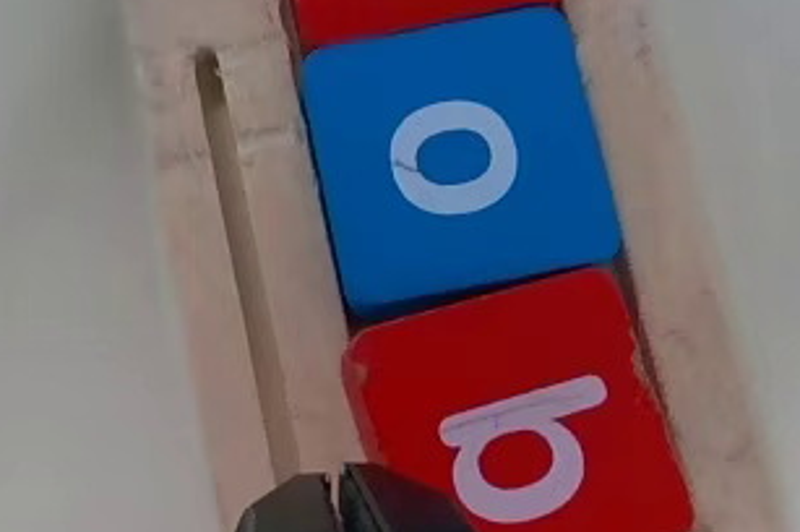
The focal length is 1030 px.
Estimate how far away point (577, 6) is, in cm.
12.2
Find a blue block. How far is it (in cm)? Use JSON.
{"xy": [452, 131], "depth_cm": 11.2}
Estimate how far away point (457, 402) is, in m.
0.105
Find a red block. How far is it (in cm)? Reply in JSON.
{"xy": [512, 400], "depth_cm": 10.5}
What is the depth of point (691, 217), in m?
0.119
